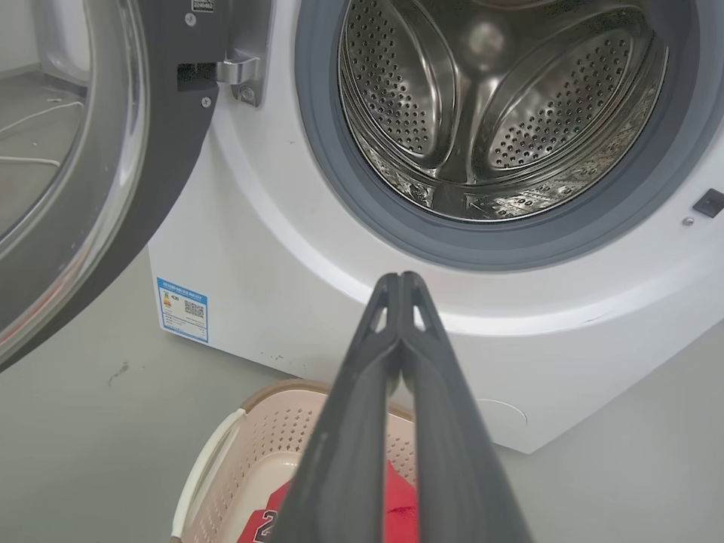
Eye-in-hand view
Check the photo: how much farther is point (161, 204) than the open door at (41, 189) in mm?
71 millimeters
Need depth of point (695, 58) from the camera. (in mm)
232 millimeters
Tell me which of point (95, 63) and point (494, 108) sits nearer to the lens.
point (95, 63)
